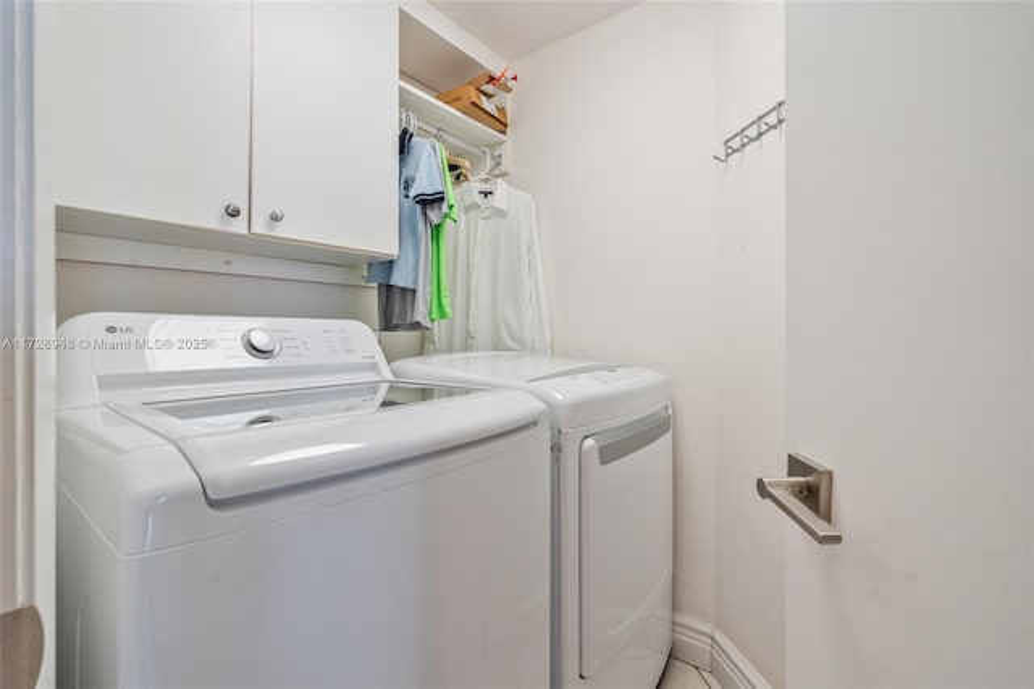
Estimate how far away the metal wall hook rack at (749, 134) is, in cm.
133.6
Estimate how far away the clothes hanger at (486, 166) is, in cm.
220.3
